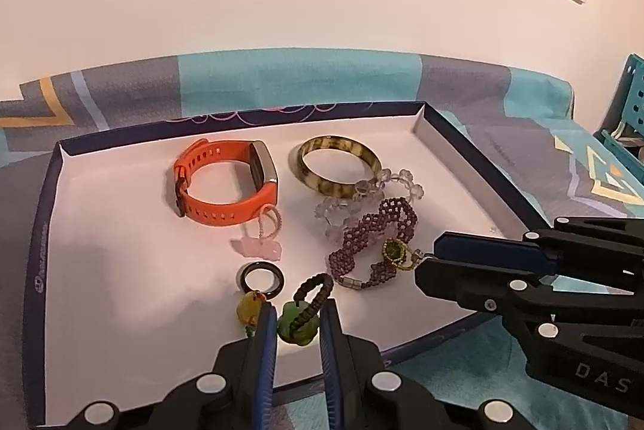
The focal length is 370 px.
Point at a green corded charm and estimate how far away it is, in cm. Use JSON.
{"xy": [299, 317], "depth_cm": 11.9}
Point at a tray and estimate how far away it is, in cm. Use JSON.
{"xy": [133, 292], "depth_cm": 17.2}
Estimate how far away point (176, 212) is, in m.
0.213
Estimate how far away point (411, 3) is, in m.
0.325
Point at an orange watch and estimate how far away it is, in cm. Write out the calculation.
Location: (203, 152)
Edges: (175, 181), (277, 184)
Apparent size = √((277 − 175)² + (184 − 181)²) = 102 px
Real size ≈ 6.0 cm
Distance = focal length × real size / apparent size = 370 × 6.0 / 102 = 21.8 cm
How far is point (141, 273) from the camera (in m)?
0.181
